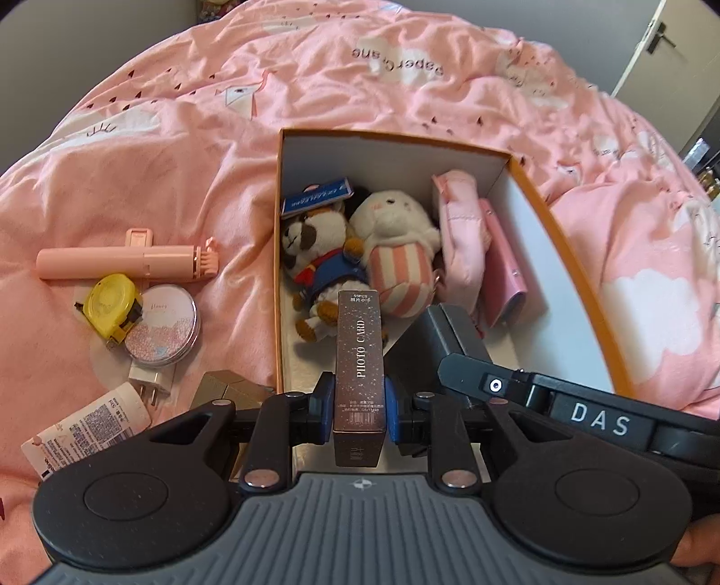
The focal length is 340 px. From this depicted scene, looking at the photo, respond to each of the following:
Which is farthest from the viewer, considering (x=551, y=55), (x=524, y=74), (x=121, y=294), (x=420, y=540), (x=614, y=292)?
(x=551, y=55)

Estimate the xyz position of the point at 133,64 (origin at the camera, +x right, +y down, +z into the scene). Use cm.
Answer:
(-40.4, -41.8, 37.7)

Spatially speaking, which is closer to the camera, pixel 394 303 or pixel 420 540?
pixel 420 540

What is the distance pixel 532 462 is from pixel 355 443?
73 millimetres

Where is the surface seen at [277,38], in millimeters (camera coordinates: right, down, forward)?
(-155, -484, 465)

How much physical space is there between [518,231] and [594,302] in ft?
0.347

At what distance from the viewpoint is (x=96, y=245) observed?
0.241 m

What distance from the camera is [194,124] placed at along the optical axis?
1.027 feet

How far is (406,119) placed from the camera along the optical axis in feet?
1.229

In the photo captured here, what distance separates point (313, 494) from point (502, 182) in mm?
314

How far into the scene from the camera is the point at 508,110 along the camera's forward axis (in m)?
0.495

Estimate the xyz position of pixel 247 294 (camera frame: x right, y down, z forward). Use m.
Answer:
(-0.095, -0.005, 0.269)

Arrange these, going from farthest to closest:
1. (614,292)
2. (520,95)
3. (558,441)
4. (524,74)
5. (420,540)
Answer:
(524,74)
(520,95)
(614,292)
(558,441)
(420,540)

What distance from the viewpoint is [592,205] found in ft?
1.090

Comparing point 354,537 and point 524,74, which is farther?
point 524,74

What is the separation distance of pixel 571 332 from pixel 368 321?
0.172 metres

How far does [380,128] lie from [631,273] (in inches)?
12.48

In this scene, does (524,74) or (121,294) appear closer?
(121,294)

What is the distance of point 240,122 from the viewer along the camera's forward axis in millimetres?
338

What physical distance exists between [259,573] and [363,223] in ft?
0.828

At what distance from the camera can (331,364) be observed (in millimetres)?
262

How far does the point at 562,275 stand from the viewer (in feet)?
0.744

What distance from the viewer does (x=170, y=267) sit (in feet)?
0.818
